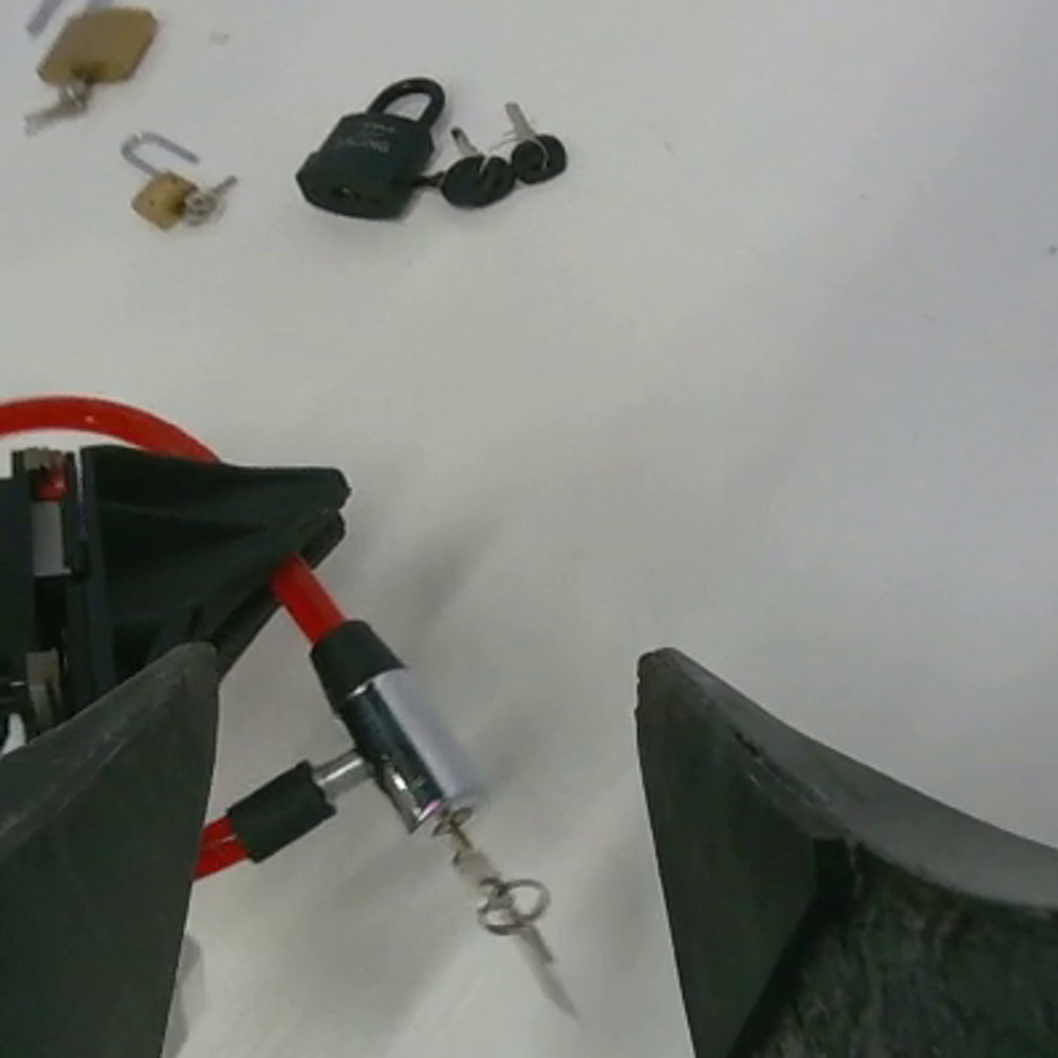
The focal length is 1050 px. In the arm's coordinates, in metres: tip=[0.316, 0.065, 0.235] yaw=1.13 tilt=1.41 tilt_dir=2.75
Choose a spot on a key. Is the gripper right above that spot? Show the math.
Key: at (539, 155)
Spot straight below the gripper: (645, 935)
Error right in the picture: about -0.012 m
Error up in the picture: about 0.351 m
Picture right, in the arm's axes = (cos(yaw), sin(yaw)) = (cos(1.13), sin(1.13)) = (0.427, 0.904)
Picture up, in the arm's axes = (-sin(yaw), cos(yaw)) = (-0.904, 0.427)
Move = error right * picture right + error up * picture up = -0.012 * (0.427, 0.904) + 0.351 * (-0.904, 0.427) = (-0.322, 0.139) m
New position = tip + move = (0.316, 0.065) + (-0.322, 0.139) = (-0.006, 0.204) m
Distance to move = sqrt((-0.322)^2 + 0.139^2) = 0.351 m
Lined up (within 0.02 m)? 0.351 >= 0.02, so no
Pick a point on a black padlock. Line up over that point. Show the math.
Black padlock: at (366, 169)
Spot straight below the gripper: (645, 935)
Error right in the picture: about -0.094 m
Error up in the picture: about 0.352 m
Picture right, in the arm's axes = (cos(yaw), sin(yaw)) = (cos(1.13), sin(1.13)) = (0.427, 0.904)
Picture up, in the arm's axes = (-sin(yaw), cos(yaw)) = (-0.904, 0.427)
Move = error right * picture right + error up * picture up = -0.094 * (0.427, 0.904) + 0.352 * (-0.904, 0.427) = (-0.358, 0.065) m
New position = tip + move = (0.316, 0.065) + (-0.358, 0.065) = (-0.042, 0.130) m
Distance to move = sqrt((-0.358)^2 + 0.065^2) = 0.364 m
Already lined up (within 0.02 m)? 0.364 >= 0.02, so no
